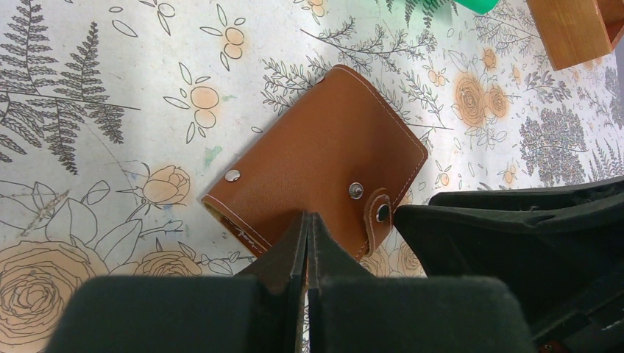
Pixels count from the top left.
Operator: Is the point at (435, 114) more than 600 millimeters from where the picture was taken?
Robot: no
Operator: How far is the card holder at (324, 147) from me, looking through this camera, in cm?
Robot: 15.8 centimeters
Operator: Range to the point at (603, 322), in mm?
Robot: 96 millimeters
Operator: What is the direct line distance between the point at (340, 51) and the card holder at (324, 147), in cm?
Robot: 7.1 centimeters
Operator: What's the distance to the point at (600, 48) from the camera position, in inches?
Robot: 12.2 inches
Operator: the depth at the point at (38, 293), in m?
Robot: 0.110 meters
